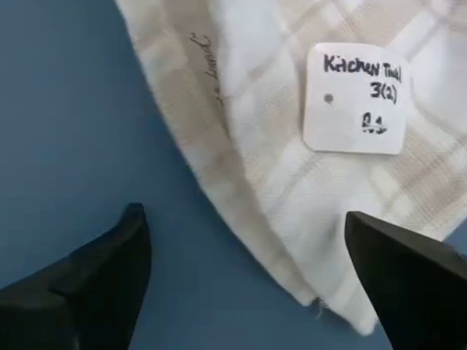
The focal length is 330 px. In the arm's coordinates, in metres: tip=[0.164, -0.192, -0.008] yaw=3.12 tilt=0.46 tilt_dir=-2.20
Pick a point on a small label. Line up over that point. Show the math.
Small label: at (356, 97)
Spot straight below the gripper: (245, 228)
Gap right in the picture ≈ 0.040 m
Gap up in the picture ≈ 0.046 m
Picture right, in the arm's axes = (cos(yaw), sin(yaw)) = (cos(3.12), sin(3.12)) = (-1.000, 0.022)
Picture up, in the arm's axes = (-sin(yaw), cos(yaw)) = (-0.022, -1.000)
Move = gap right · picture right + gap up · picture up = 0.040 · (-1.000, 0.022) + 0.046 · (-0.022, -1.000) = (-0.041, -0.045) m
Target = tip + move = (0.164, -0.192) + (-0.041, -0.045) = (0.123, -0.237) m
Length of the move = √((-0.041)² + (-0.045)²) = 0.061 m
Lined up to begin with (within 0.02 m)? 0.061 ≥ 0.02, so no
